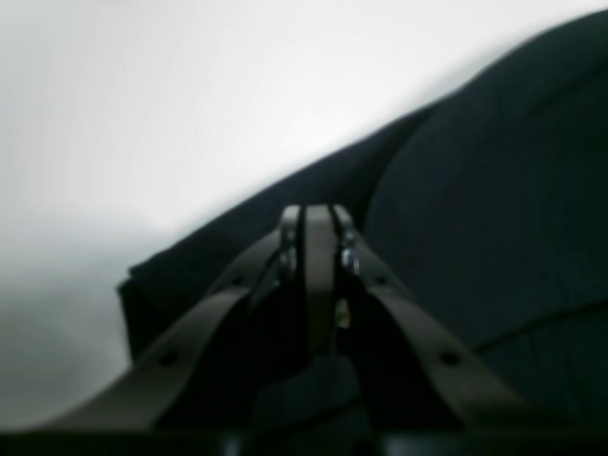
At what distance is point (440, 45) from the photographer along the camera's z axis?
22.6cm

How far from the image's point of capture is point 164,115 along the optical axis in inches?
8.49

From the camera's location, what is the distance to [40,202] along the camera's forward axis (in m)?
0.20

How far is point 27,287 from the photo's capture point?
19.8 centimetres

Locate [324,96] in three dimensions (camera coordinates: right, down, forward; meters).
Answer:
(0.013, -0.084, 0.220)

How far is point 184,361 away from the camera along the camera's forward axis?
0.06 m

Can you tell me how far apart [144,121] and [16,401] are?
0.576ft

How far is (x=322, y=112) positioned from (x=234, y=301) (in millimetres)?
167

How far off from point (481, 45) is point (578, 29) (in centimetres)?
5.2

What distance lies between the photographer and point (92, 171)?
0.684ft

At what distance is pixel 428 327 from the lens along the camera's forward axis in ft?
0.23

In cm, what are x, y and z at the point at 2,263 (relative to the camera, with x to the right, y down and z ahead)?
(-17.3, 2.1, 19.8)

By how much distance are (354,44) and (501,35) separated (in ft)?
0.33

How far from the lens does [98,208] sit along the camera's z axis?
20.6cm

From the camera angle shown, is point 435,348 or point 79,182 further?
point 79,182

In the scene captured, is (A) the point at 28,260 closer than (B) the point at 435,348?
No

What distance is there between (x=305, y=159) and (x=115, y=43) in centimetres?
14.2

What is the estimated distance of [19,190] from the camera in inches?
8.05

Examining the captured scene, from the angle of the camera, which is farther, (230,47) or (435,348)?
(230,47)

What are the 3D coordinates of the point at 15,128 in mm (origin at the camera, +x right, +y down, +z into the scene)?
(-174, -60, 210)
